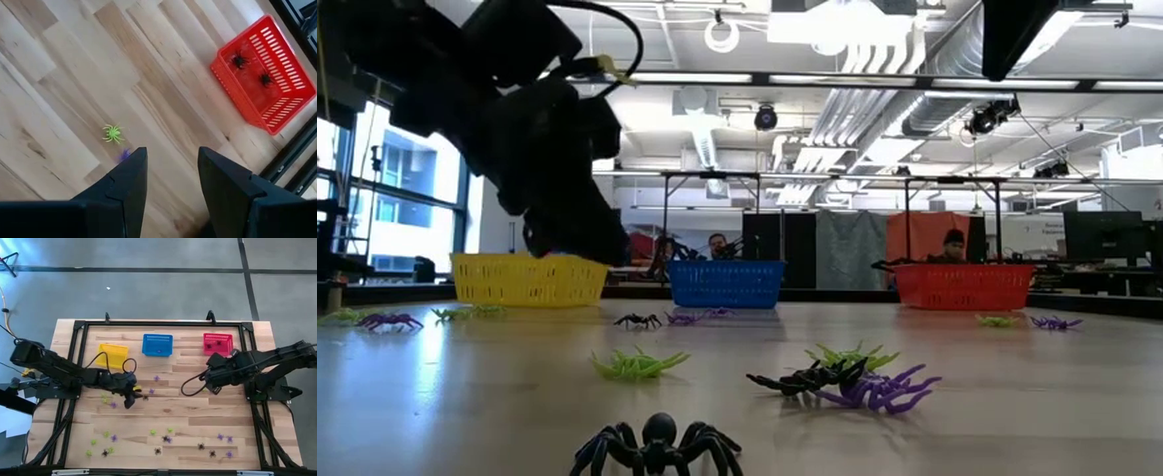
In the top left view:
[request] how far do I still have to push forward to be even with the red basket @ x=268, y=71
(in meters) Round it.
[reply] 0.29 meters.
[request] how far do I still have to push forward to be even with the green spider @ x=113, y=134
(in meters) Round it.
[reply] 0.20 meters.
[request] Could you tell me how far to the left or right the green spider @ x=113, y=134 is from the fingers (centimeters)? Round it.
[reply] 7 centimeters left.
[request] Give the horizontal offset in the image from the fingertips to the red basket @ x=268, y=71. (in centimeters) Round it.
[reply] 19 centimeters right.
